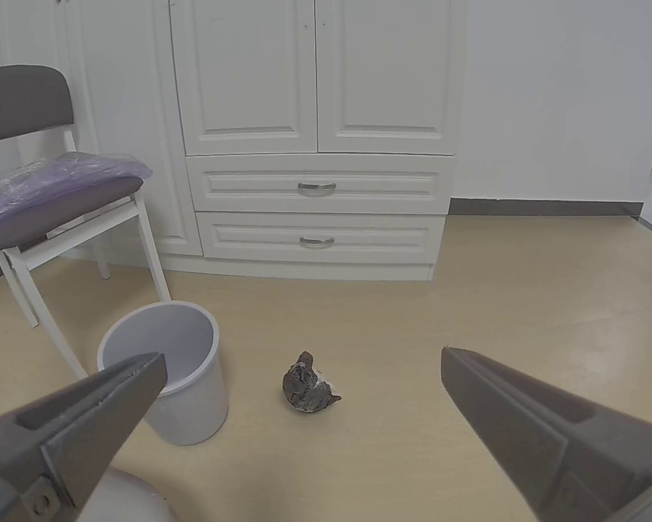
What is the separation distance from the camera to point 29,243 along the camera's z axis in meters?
0.432

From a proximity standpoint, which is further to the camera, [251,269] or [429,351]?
[251,269]

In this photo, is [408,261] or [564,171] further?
[564,171]

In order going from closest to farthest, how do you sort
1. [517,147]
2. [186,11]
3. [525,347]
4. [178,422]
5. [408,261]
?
[178,422]
[186,11]
[525,347]
[408,261]
[517,147]

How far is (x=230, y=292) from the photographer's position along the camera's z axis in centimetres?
98.1

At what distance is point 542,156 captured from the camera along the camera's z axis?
4.273ft

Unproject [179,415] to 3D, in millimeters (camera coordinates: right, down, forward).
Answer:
(-248, 281, 469)

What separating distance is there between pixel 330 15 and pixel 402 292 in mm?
847

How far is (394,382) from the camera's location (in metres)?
0.714

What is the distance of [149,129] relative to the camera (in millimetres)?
745

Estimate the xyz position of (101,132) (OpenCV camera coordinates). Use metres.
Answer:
(-0.728, -0.391, 0.746)

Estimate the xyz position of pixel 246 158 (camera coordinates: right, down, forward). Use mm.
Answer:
(-224, -287, 796)

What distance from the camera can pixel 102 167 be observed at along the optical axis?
58.2 cm

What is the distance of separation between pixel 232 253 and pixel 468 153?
3.845 feet

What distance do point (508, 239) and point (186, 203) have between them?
1352mm

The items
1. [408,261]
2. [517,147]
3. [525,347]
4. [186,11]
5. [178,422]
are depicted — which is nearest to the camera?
[178,422]

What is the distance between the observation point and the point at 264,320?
88.5 centimetres

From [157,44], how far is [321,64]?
18.44 inches

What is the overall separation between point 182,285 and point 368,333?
65.2 cm

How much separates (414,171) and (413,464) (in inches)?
27.83

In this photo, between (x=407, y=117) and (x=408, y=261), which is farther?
(x=408, y=261)

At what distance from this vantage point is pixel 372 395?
0.688 metres

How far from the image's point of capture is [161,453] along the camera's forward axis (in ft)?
1.735
